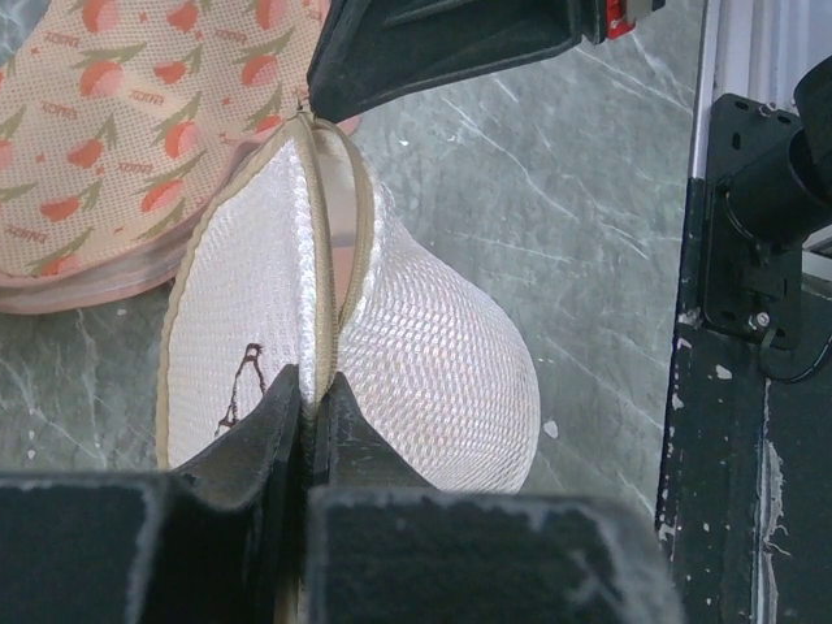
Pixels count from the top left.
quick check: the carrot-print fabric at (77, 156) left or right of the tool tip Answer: Left
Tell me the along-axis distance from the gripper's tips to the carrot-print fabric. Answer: ~0.214 m
